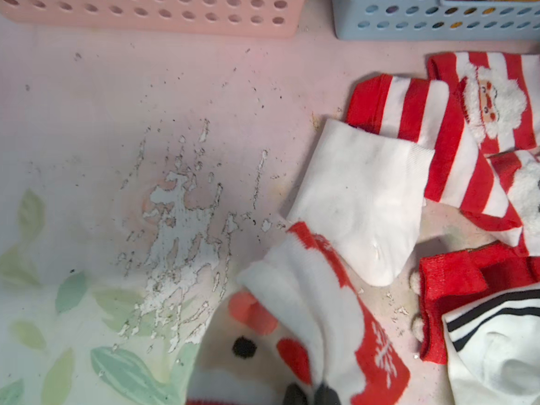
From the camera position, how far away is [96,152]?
225 mm

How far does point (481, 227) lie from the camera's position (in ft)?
0.75

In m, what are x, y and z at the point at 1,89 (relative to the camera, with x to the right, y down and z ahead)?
(-0.174, -0.069, 0.228)

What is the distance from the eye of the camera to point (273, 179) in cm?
22.9

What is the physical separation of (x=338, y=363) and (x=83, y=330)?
188mm

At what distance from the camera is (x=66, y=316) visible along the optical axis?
21.3 cm

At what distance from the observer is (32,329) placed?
211 millimetres

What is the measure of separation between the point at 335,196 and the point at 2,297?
21.7cm

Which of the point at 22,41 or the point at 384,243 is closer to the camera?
the point at 384,243

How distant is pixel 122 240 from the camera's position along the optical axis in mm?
220

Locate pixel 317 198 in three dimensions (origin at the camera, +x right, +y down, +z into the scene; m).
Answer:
(0.034, -0.002, 0.214)

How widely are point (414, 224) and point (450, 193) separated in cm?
4.2

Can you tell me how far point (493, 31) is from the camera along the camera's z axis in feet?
0.76

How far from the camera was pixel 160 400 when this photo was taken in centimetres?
20.9

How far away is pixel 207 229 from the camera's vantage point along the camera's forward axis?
0.730ft

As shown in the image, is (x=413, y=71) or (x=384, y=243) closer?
(x=384, y=243)

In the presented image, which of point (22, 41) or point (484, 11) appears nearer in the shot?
point (484, 11)

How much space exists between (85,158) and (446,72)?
0.27 meters

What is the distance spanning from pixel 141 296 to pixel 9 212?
9.6 cm

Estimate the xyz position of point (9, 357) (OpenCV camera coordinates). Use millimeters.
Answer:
(-158, 89, 209)

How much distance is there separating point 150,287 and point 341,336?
0.16 meters
